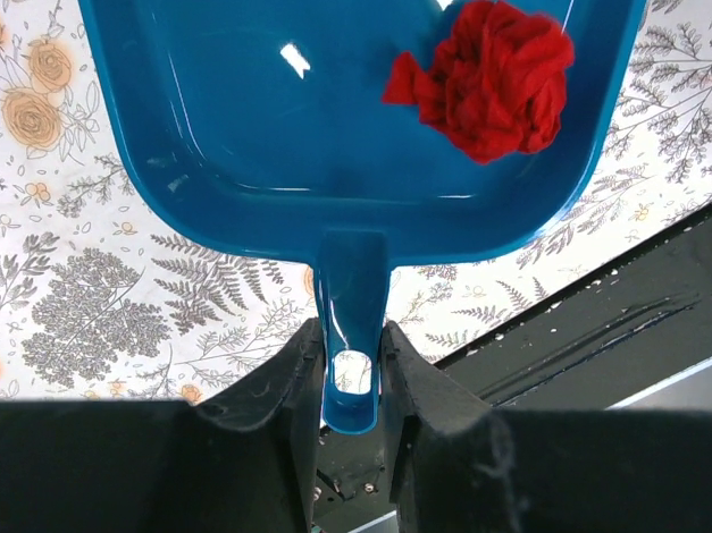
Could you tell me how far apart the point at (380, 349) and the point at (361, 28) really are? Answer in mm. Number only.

82

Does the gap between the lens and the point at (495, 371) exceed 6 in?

yep

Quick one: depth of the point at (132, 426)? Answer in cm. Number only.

3.3

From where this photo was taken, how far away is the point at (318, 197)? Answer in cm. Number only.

12.9

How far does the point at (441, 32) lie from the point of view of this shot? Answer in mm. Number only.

107

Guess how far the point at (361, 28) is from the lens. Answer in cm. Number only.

10.9

